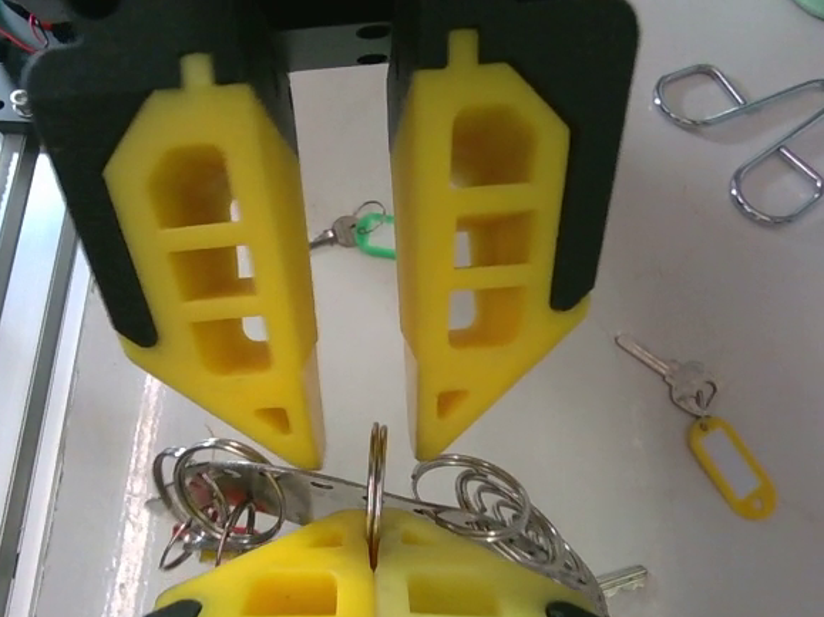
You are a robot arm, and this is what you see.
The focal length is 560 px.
When the yellow tag at (740, 478) and the key at (342, 233) are slid together sideways, which edge of the key at (342, 233) makes contact, left or right?
=> Right.
Copying the photo's arrangement of the key at (342, 233) and the yellow tag at (740, 478) onto a shelf, which side would the yellow tag at (740, 478) occupy, right or left?
=> Right.
